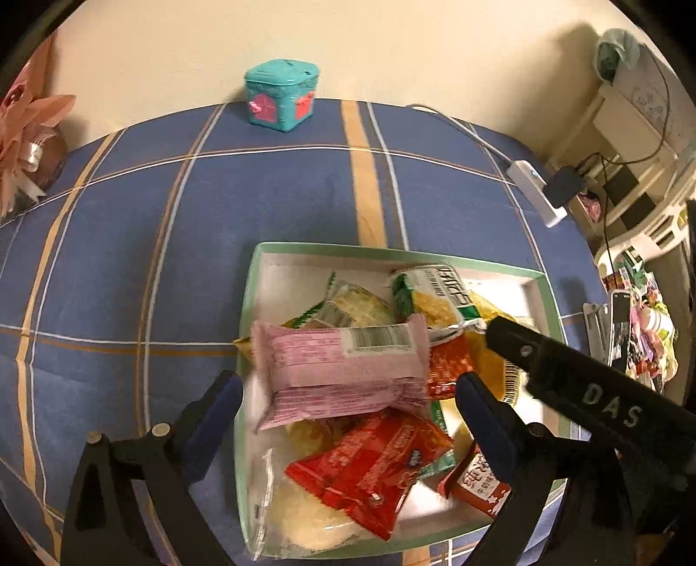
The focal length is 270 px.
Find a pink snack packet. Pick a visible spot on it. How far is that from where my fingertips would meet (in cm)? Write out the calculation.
Where the fingertips would meet: at (345, 369), depth ≈ 13.1 cm
Pink snack packet: at (315, 372), depth ≈ 12.2 cm
Forward = object depth - fingertip depth = 12.2 - 13.1 = -0.9 cm
Right of the fingertips ≈ -1.4 cm
Down from the fingertips ≈ 0.0 cm
Total distance = √(forward² + right² + down²) = √((-0.9)² + (-1.4)² + 0.0²) = 1.7 cm
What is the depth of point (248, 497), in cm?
13.1
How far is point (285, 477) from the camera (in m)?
0.142
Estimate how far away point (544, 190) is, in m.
0.296
